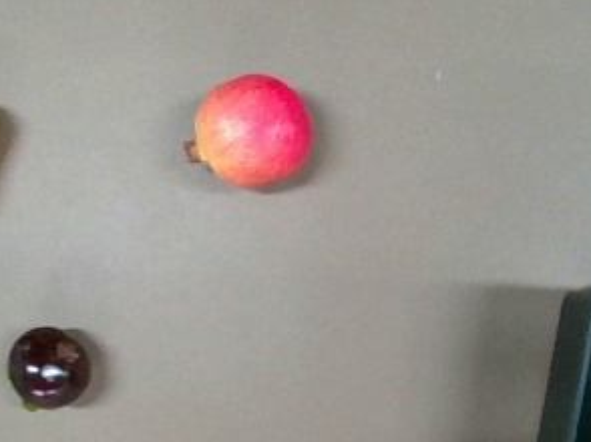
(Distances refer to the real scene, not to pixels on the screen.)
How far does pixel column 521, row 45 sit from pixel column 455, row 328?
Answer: 20.3 centimetres
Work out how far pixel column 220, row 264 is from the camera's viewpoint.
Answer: 58.2 centimetres
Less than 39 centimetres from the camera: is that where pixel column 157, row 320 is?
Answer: no
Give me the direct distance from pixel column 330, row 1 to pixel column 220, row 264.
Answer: 20.6 centimetres
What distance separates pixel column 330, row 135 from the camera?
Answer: 58.2 centimetres
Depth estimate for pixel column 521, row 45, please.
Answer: 57.7 centimetres
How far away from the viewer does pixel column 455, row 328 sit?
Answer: 56.6 centimetres
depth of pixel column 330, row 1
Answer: 58.9 centimetres
